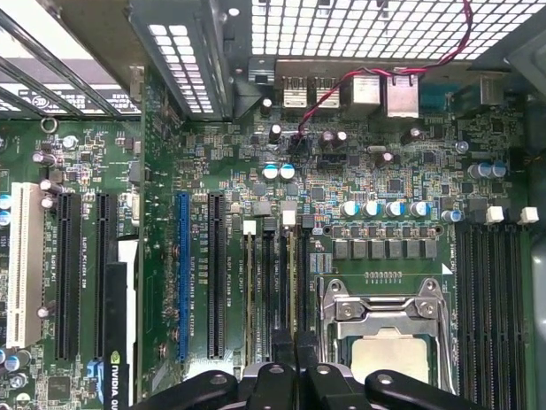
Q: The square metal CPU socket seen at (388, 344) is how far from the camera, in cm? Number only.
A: 19.3
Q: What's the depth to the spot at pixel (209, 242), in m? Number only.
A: 0.195
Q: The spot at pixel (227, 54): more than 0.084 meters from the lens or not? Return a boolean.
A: true
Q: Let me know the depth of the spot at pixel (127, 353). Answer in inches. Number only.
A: 4.9
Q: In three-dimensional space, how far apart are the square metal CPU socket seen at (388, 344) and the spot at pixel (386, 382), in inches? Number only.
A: 3.7
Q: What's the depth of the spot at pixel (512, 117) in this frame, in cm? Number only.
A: 21.5
